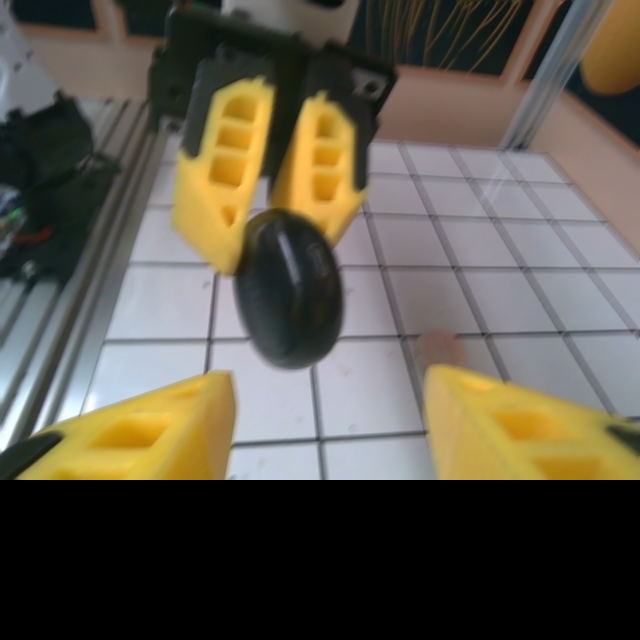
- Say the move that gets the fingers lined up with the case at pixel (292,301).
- 0.009 metres to the left, then 0.013 metres up
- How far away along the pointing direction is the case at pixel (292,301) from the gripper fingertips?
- 0.018 metres
